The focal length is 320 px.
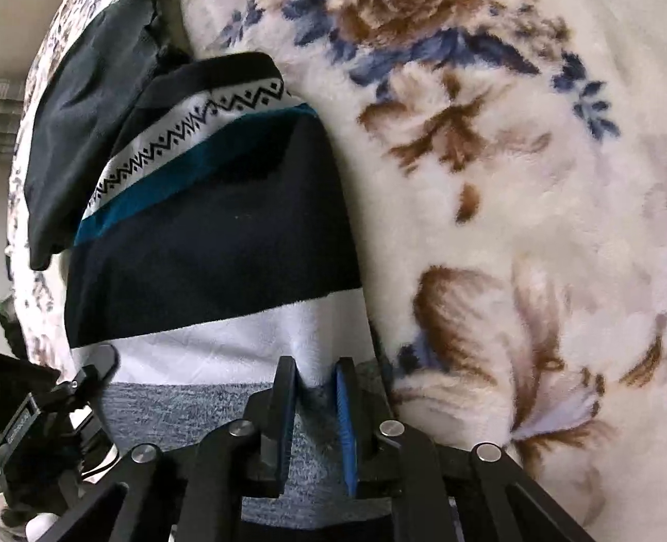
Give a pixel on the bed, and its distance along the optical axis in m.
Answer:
(548, 192), 0.109 m

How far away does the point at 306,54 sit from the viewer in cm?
15.2

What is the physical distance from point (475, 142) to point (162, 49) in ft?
0.673

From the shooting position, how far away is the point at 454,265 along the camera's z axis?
0.131 m

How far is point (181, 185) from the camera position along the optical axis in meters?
0.160

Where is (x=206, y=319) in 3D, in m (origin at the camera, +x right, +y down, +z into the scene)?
(-0.065, 0.025, 0.151)

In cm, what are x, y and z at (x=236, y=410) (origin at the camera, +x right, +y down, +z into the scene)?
(-4.8, 6.9, 14.1)

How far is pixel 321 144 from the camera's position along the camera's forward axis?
0.144 meters

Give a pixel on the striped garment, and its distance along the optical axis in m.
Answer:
(213,223), 0.152 m

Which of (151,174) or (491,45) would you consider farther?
(151,174)

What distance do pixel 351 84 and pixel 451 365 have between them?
0.485 feet

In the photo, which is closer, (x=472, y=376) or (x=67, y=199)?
(x=472, y=376)

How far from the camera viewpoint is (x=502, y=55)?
107 millimetres

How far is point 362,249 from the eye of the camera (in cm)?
15.0

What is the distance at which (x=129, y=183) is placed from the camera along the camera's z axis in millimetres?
166

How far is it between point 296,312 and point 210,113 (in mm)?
114

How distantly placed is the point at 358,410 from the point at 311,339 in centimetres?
4.6

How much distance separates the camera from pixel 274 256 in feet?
0.453
